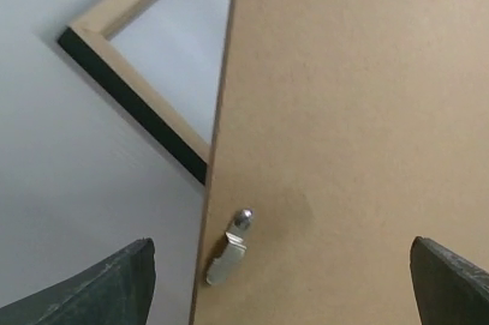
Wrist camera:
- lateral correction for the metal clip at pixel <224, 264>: Left
